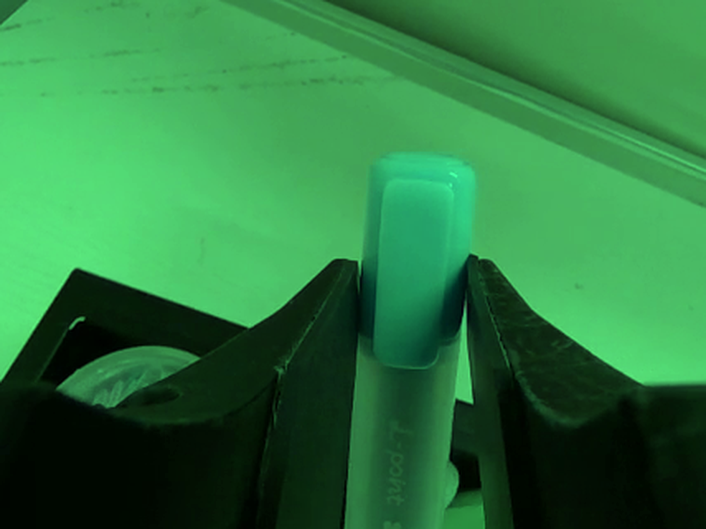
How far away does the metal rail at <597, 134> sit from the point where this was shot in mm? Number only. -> 439
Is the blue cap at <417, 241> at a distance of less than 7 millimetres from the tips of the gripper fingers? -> Nope.
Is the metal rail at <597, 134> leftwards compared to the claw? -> Nope.
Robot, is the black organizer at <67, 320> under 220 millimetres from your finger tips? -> Yep.
